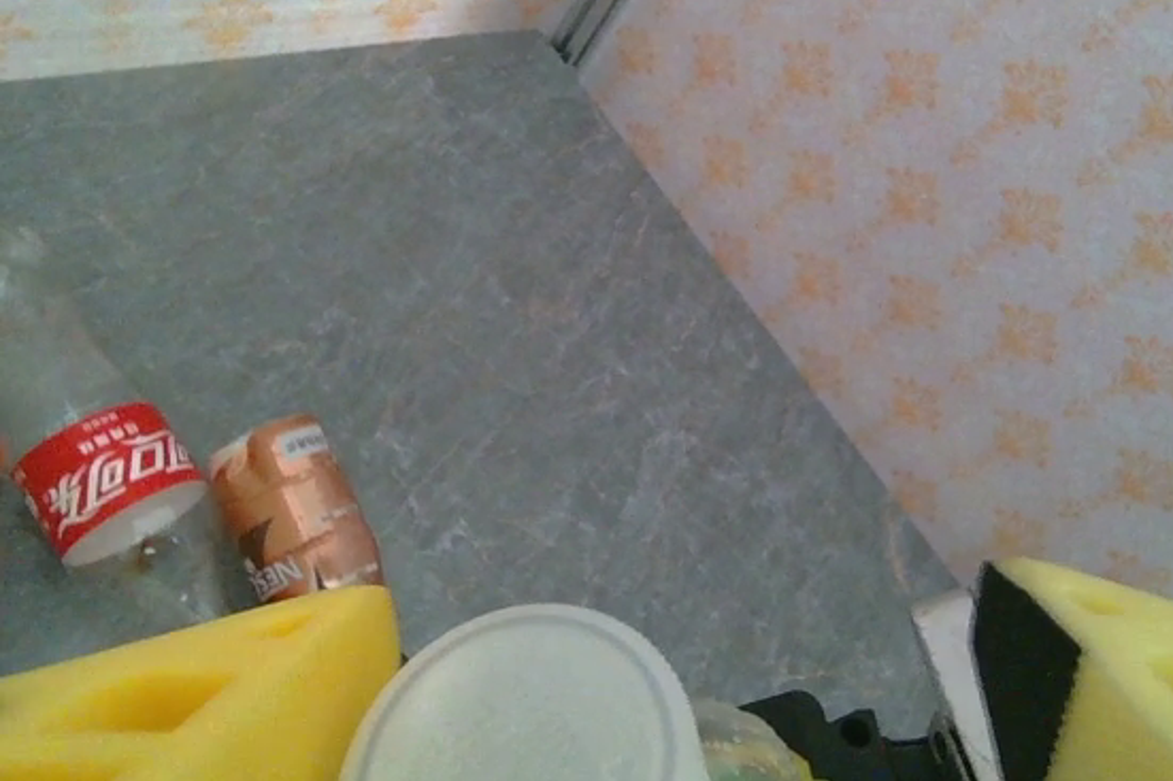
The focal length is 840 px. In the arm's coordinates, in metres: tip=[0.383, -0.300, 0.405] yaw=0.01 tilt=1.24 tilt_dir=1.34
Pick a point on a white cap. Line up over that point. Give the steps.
White cap: pixel (529, 718)
Where the gripper would land: below the image
Offset right in the image ≈ -0.014 m
Offset up in the image ≈ -0.013 m, ignoring height (the point only appears above the landing spot because of the viewpoint)
Image right, in the arm's axes = (cos(yaw), sin(yaw)) = (cos(0.01), sin(0.01)) = (1.000, 0.010)
Image up, in the arm's axes = (-sin(yaw), cos(yaw)) = (-0.010, 1.000)
Move = offset right × image right + offset up × image up = -0.014 × (1.000, 0.010) + (-0.013) × (-0.010, 1.000) = (-0.014, -0.013) m
New position = tip + move = (0.383, -0.300) + (-0.014, -0.013) = (0.369, -0.313) m
Distance to move = √((-0.014)² + (-0.013)²) = 0.019 m
Already lined up (within 0.02 m)? 0.019 < 0.02, so yes
